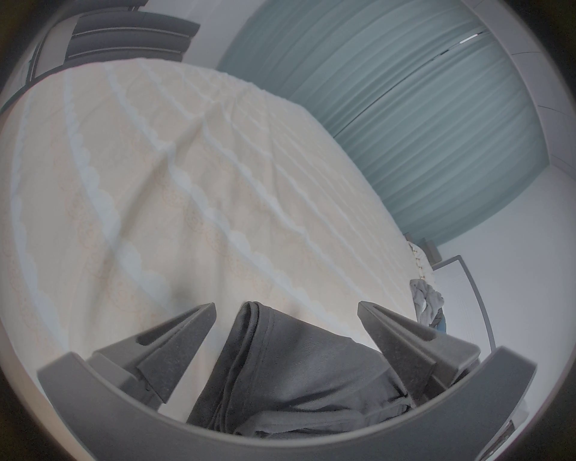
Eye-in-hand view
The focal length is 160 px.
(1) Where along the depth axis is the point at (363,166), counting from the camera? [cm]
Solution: 132.2 cm
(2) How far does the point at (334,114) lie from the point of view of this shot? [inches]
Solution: 45.9 in
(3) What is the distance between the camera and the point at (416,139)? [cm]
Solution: 98.8 cm
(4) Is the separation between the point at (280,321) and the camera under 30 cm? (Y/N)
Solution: Y
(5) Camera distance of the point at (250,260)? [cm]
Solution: 13.9 cm
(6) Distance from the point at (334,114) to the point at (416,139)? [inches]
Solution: 30.4 in
